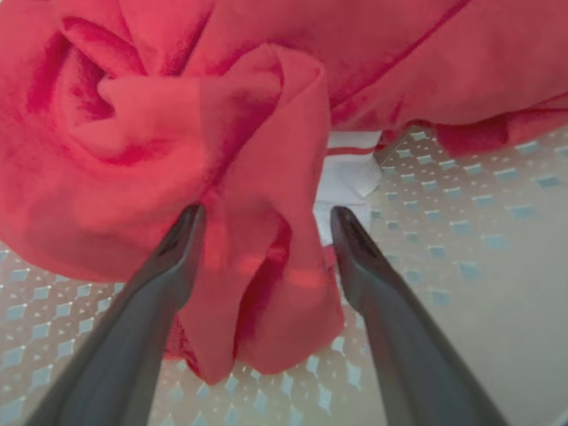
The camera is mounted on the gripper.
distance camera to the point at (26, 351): 13 cm.
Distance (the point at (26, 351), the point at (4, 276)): 4 cm.
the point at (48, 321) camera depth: 14 cm.
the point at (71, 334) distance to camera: 14 cm.
